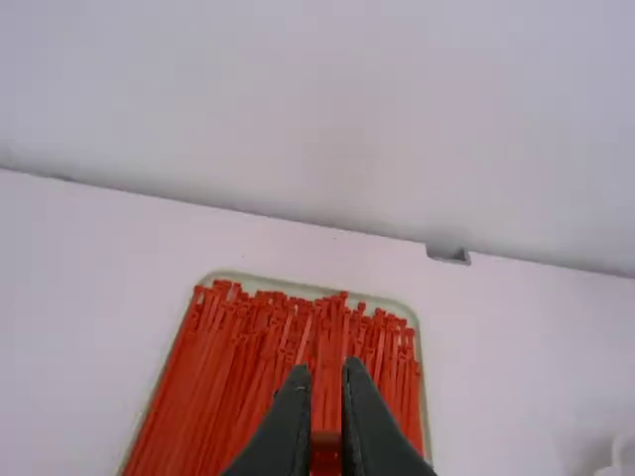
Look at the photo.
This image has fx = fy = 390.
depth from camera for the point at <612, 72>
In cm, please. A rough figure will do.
42 centimeters from the camera.

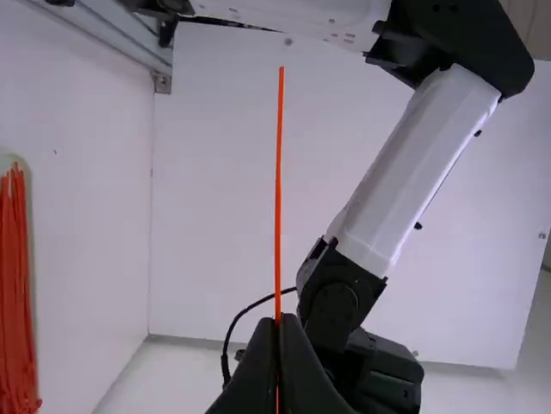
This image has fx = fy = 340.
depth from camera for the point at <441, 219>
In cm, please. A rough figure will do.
83 centimeters from the camera.

